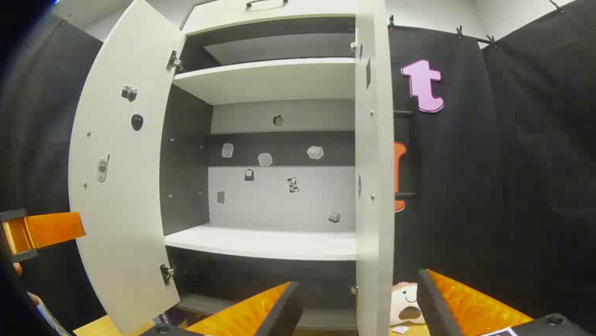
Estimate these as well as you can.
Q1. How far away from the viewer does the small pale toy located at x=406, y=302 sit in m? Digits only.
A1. 0.552

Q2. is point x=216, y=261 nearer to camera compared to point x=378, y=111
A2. no

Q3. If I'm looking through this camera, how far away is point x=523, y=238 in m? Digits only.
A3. 0.632

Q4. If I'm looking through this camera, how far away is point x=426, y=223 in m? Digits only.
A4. 0.794

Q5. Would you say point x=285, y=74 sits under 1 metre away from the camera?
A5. yes

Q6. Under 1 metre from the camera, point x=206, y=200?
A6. yes

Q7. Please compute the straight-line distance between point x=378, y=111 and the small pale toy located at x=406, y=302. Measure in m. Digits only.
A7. 0.631

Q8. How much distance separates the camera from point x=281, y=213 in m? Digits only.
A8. 0.715

